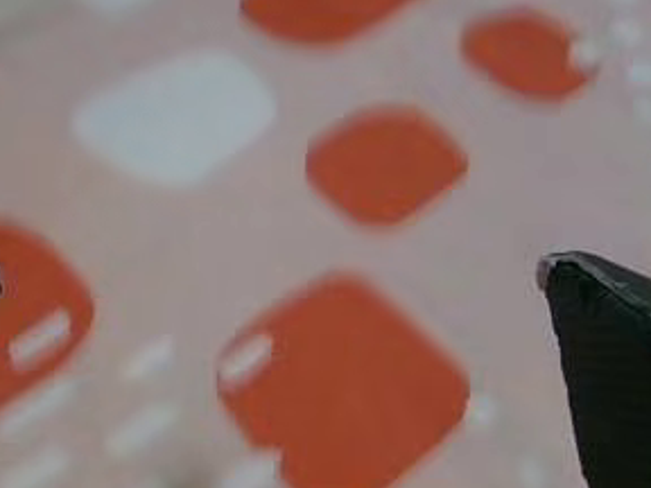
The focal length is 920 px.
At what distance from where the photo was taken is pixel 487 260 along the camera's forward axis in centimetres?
25.4

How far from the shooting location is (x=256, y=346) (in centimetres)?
22.6

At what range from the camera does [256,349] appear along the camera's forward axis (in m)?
0.226

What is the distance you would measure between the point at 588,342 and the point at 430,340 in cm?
13.5

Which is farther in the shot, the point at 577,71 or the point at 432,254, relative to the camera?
the point at 577,71

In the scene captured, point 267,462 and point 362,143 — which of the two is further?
point 362,143

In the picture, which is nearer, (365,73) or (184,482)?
(184,482)

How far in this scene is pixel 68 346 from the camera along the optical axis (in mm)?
220

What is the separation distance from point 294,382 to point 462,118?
0.104 m

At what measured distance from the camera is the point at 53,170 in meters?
0.251

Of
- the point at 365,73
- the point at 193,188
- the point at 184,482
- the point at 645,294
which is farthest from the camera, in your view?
the point at 365,73

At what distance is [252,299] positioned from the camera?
23.3 cm

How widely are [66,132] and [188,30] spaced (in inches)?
2.23

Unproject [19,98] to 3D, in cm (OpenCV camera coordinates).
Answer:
(-9.4, -4.5, 27.2)

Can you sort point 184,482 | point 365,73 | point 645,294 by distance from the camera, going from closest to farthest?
point 645,294 < point 184,482 < point 365,73

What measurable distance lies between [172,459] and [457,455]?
0.219 ft

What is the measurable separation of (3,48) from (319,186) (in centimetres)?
12.3

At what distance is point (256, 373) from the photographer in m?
0.223

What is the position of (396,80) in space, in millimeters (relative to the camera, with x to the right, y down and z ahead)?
(22, -51, 285)

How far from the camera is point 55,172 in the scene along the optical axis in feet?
0.820

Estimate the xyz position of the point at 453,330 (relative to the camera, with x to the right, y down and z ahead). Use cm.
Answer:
(3.2, 2.2, 24.0)

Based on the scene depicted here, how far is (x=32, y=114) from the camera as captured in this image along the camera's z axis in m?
0.266

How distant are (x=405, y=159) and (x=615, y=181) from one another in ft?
0.209
